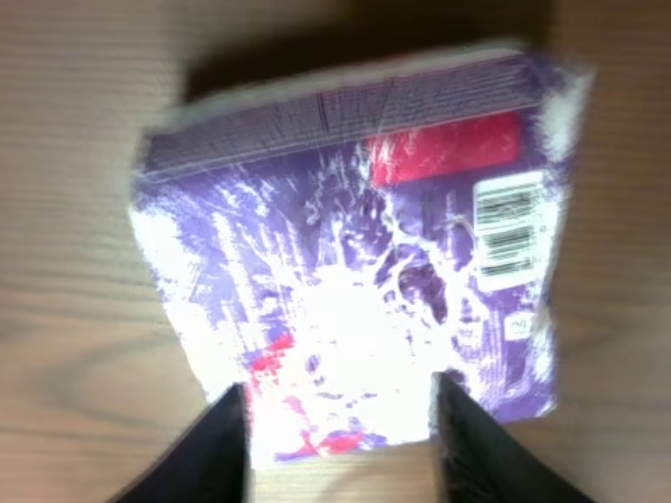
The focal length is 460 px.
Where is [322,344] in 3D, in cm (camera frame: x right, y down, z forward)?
(-0.4, 2.8, 13.8)

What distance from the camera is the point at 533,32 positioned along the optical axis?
151 mm

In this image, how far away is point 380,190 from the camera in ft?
0.373

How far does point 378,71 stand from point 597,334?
0.179 meters

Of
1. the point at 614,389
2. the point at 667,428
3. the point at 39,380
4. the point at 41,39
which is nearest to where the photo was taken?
the point at 41,39

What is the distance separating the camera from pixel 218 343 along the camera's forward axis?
138mm

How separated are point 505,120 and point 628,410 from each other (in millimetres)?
226

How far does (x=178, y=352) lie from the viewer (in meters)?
0.213

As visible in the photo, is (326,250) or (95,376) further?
(95,376)

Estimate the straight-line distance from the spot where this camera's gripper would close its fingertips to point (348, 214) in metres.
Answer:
0.049

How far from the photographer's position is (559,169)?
0.378 feet

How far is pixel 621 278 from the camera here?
208mm

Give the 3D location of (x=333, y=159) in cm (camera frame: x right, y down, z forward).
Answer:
(-0.1, -2.3, 11.2)

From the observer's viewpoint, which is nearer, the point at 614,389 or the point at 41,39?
the point at 41,39

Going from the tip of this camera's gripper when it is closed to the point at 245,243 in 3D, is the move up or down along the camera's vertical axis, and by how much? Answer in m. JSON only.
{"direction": "up", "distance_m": 0.036}

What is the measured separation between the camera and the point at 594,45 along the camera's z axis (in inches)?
6.08

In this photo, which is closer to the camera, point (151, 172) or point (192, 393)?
point (151, 172)

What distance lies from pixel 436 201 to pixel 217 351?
0.080 metres

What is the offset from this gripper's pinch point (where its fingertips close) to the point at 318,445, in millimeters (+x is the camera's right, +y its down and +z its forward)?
(-5, 36, 70)

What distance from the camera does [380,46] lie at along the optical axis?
150mm

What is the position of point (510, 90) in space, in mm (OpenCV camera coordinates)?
(43, -39, 111)

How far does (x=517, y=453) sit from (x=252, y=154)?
3.40 inches

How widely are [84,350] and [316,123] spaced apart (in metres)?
0.166

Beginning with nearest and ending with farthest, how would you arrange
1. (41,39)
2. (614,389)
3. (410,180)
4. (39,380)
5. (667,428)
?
(410,180), (41,39), (39,380), (614,389), (667,428)

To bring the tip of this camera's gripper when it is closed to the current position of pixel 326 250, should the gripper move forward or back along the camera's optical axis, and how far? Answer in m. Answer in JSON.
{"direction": "forward", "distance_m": 0.026}

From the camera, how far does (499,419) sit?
15.9 centimetres
